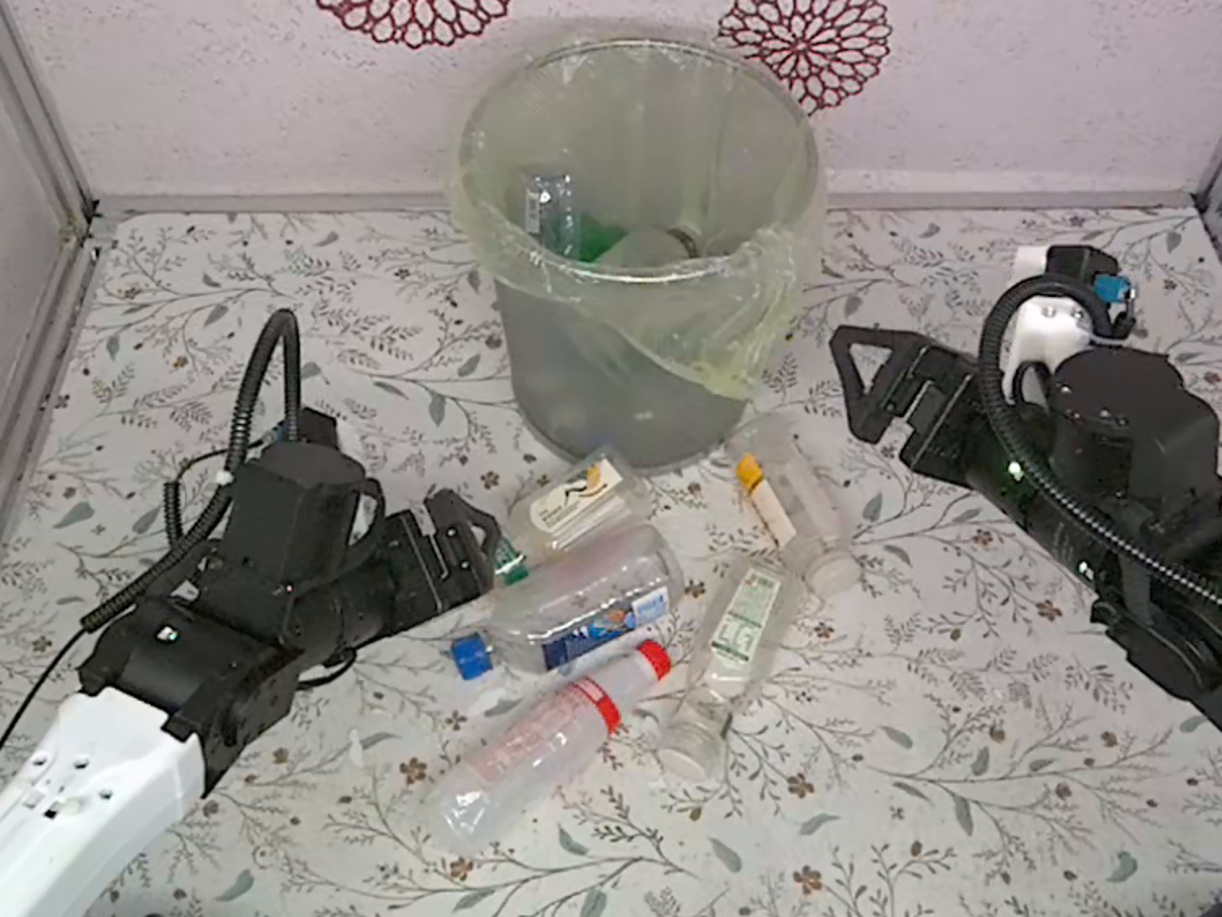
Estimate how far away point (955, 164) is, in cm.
126.4
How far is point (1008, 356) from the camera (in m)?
1.116
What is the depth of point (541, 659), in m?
0.883
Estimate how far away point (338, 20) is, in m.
1.116
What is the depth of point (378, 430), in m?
1.064
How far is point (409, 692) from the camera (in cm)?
91.0
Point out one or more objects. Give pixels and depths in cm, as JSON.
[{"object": "clear bluish water bottle", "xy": [550, 200], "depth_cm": 93.7}, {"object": "grey mesh waste bin", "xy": [640, 206], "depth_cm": 105.6}, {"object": "green plastic bin liner", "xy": [666, 198], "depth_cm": 105.4}]
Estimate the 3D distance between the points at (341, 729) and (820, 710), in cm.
35.7
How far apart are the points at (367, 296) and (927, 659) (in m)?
0.600
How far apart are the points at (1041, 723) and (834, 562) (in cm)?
18.7
